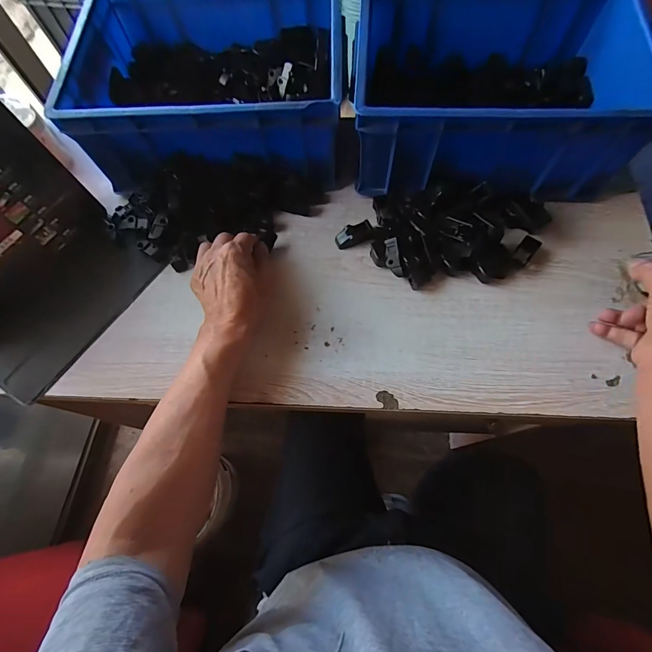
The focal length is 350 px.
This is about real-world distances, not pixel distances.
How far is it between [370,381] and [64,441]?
3.883ft

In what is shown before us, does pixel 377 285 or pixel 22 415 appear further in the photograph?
pixel 22 415

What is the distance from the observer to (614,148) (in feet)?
1.35

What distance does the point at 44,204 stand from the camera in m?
0.46

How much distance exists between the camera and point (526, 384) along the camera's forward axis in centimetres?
39.4

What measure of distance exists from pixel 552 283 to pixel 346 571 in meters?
0.42

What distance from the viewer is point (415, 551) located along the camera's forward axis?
37.1 centimetres

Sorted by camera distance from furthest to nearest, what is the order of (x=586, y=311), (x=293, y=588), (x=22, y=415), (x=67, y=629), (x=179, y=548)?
(x=22, y=415) > (x=586, y=311) > (x=293, y=588) > (x=179, y=548) > (x=67, y=629)

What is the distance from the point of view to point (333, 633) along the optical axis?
281 mm

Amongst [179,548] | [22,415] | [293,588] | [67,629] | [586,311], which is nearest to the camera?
[67,629]

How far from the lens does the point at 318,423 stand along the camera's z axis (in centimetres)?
63.1

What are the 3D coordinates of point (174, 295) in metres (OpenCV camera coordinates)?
(-0.214, -0.041, 0.498)

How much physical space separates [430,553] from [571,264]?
0.39 meters

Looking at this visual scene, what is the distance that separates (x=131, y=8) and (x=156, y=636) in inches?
29.69

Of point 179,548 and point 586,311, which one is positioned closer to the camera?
point 179,548

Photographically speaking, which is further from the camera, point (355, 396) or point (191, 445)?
point (355, 396)

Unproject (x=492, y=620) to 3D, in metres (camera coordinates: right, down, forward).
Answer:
(0.135, 0.240, 0.266)

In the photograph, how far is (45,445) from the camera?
1.06m

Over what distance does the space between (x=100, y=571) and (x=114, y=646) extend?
5.7cm

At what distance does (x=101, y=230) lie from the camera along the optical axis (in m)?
0.49

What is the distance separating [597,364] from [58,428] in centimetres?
137.9

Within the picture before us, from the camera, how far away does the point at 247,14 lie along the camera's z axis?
541 millimetres

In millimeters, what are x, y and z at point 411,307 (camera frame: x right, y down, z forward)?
(109, -21, 443)
